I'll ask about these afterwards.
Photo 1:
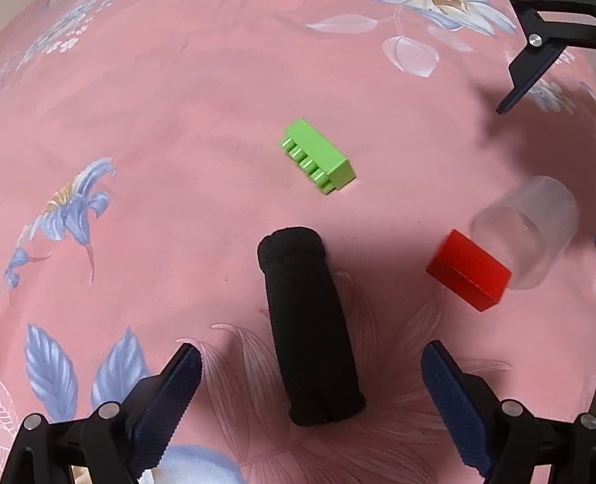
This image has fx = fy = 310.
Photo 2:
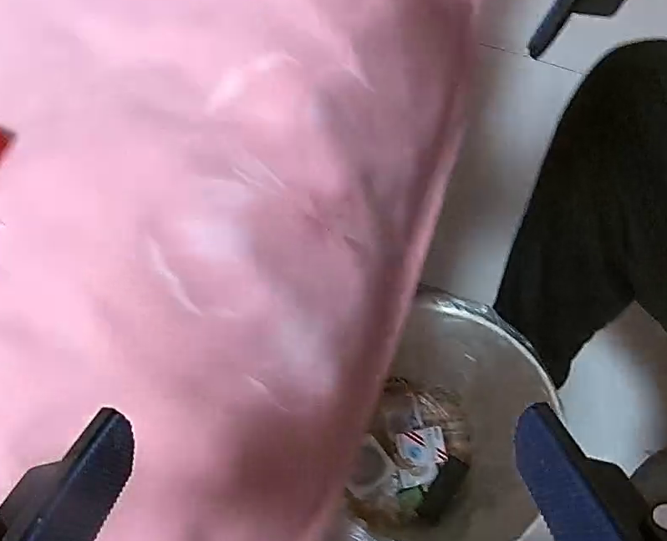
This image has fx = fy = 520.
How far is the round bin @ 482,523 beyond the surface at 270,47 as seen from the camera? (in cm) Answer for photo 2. Roughly 20.6 cm.
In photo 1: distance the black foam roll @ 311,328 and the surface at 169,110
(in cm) Roughly 18.8 cm.
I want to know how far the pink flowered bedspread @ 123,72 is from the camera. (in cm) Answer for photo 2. Roughly 22.0 cm.
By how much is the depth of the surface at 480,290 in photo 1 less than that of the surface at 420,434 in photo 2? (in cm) 46.0 cm.
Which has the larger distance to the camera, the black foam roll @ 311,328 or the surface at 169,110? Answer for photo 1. The surface at 169,110.
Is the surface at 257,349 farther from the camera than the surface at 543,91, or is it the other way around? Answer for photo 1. The surface at 543,91.
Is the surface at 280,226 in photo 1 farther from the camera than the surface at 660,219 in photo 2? No.
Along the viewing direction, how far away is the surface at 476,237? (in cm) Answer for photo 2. Roughly 75.9 cm.
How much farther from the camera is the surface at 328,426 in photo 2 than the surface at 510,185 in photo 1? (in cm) 5.3 cm.
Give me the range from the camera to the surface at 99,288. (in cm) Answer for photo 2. Roughly 17.5 cm.
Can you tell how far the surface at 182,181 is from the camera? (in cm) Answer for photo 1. Roughly 17.7 cm.
